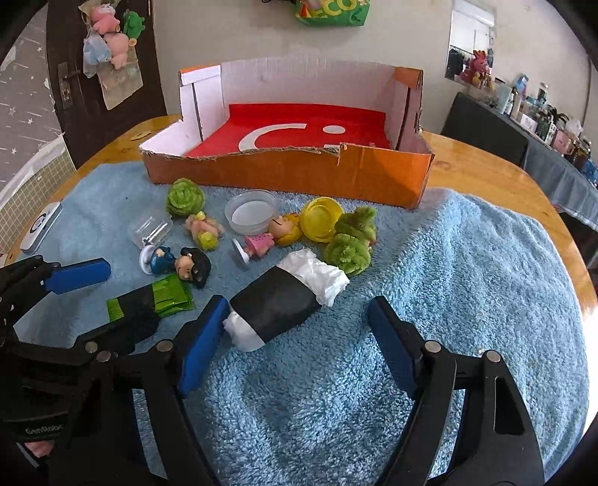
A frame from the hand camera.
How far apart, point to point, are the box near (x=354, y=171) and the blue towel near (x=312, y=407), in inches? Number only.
6.0

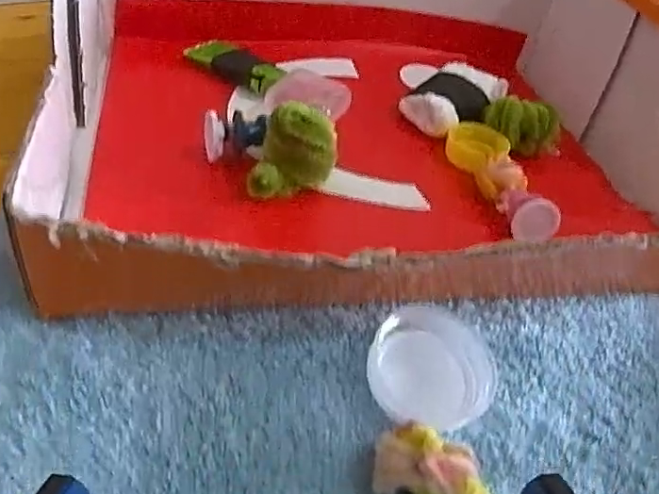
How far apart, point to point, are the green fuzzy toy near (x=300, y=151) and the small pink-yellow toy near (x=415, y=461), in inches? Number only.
4.6

